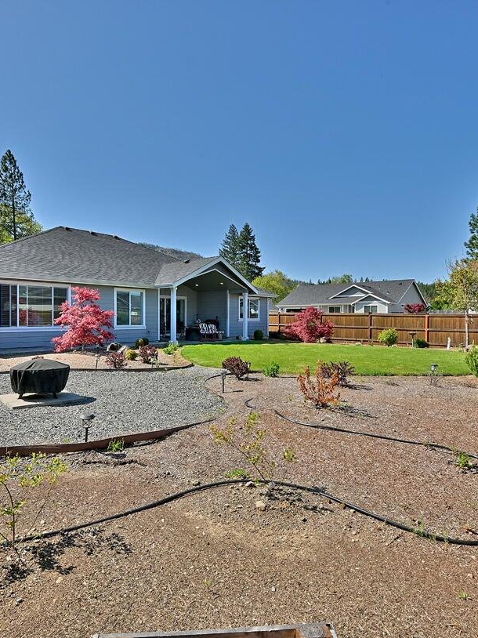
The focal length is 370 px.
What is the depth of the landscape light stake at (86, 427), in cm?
350.0
